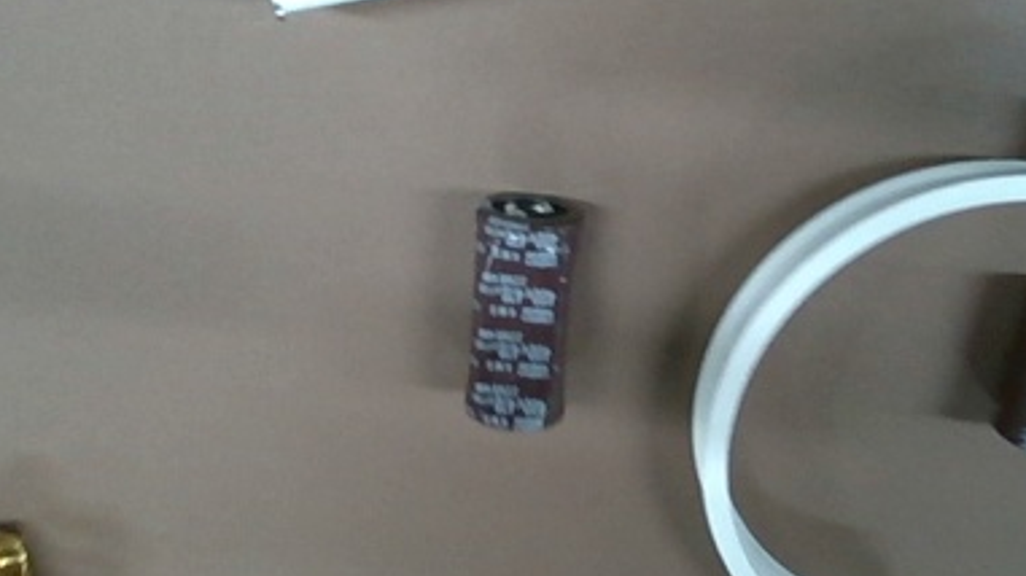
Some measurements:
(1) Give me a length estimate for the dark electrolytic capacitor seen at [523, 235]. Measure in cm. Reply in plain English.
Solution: The physical length of the dark electrolytic capacitor seen at [523, 235] comes to roughly 6.6 cm.
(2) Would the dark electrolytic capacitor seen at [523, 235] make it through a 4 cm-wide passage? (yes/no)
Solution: Yes.
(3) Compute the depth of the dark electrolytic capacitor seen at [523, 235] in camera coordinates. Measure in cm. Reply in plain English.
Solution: Along the camera's viewing axis, the dark electrolytic capacitor seen at [523, 235] is 27.3 cm out.
